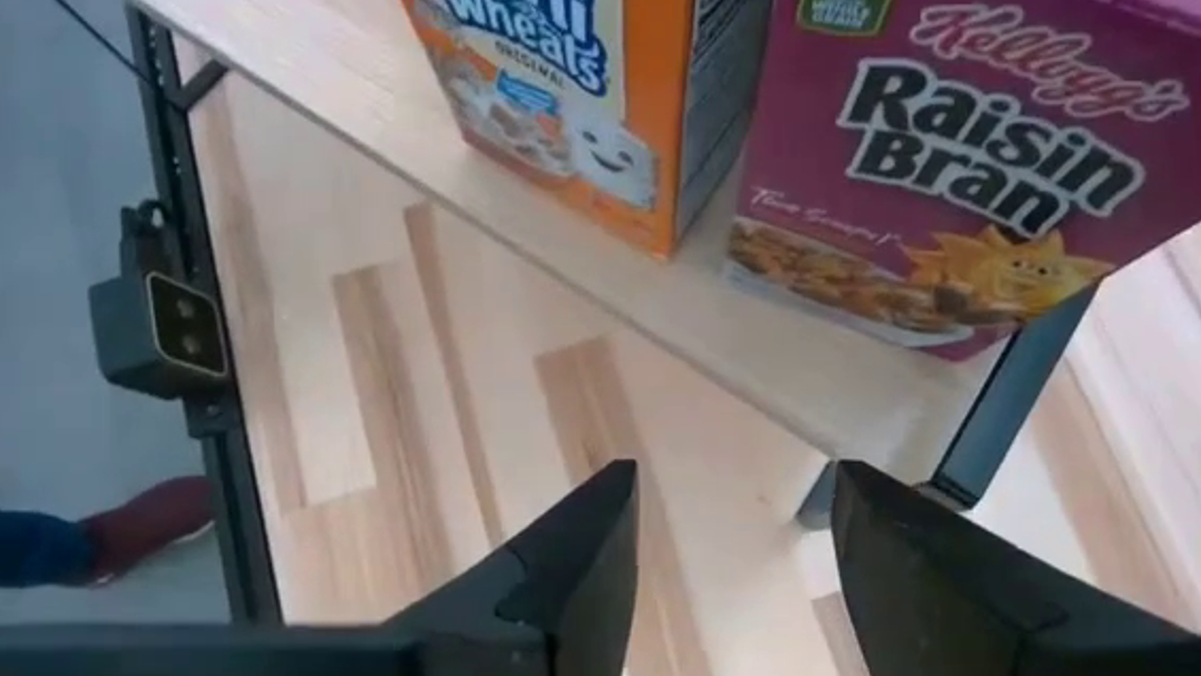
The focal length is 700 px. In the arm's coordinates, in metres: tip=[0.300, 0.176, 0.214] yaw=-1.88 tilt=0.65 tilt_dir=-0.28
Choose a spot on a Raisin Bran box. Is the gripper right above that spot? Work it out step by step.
Raisin Bran box: pixel (1008, 132)
Spot straight below the gripper: (706, 552)
Error right in the image ~ 0.040 m
Error up in the image ~ 0.049 m
Image right, in the arm's axes = (cos(yaw), sin(yaw)) = (cos(-1.88), sin(-1.88)) = (-0.304, -0.953)
Image up, in the arm's axes = (-sin(yaw), cos(yaw)) = (0.953, -0.304)
Move = error right * image right + error up * image up = 0.040 * (-0.304, -0.953) + 0.049 * (0.953, -0.304) = (0.035, -0.053) m
New position = tip + move = (0.300, 0.176) + (0.035, -0.053) = (0.335, 0.123) m
Distance to move = sqrt(0.035**2 + (-0.053)**2) = 0.064 m
Lined up (within 0.02 m)? 0.064 >= 0.02, so no
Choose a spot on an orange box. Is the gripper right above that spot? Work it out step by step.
Orange box: pixel (596, 75)
Spot straight below the gripper: (706, 552)
Error right in the image ~ -0.025 m
Error up in the image ~ 0.079 m
Image right, in the arm's axes = (cos(yaw), sin(yaw)) = (cos(-1.88), sin(-1.88)) = (-0.304, -0.953)
Image up, in the arm's axes = (-sin(yaw), cos(yaw)) = (0.953, -0.304)
Move = error right * image right + error up * image up = -0.025 * (-0.304, -0.953) + 0.079 * (0.953, -0.304) = (0.083, 0.000) m
New position = tip + move = (0.300, 0.176) + (0.083, 0.000) = (0.383, 0.176) m
Distance to move = sqrt(0.083**2 + 0.000**2) = 0.083 m
Lined up (within 0.02 m)? 0.083 >= 0.02, so no
